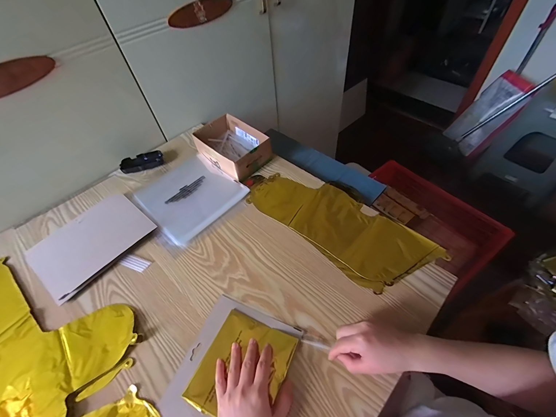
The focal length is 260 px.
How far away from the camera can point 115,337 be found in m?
0.447

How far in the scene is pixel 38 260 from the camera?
0.556m

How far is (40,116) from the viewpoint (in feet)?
1.919

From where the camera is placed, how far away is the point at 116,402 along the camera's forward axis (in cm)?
39.2

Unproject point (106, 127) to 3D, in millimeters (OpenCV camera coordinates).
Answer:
(-461, -217, 693)

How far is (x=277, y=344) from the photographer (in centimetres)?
41.9

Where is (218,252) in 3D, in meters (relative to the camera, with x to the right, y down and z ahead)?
(-0.124, 0.093, 0.540)

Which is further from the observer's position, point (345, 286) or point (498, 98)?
point (498, 98)

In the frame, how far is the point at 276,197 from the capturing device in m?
0.619

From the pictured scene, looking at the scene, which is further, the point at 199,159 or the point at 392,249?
the point at 199,159

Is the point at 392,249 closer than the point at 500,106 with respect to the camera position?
Yes

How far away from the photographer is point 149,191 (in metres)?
0.645

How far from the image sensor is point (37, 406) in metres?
0.390

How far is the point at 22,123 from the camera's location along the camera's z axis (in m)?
0.562

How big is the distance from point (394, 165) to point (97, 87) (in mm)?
1030

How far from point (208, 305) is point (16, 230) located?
53.8cm

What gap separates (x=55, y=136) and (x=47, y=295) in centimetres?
36.9

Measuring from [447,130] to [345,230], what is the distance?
71.47 inches

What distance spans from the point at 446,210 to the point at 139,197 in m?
1.051

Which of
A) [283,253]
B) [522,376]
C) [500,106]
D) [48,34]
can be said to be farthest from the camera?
[500,106]

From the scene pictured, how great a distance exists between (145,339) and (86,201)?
0.427m

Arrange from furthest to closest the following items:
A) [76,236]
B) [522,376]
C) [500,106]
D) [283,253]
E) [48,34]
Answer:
1. [500,106]
2. [48,34]
3. [76,236]
4. [283,253]
5. [522,376]

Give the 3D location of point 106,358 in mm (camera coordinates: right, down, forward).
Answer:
(-285, 251, 429)
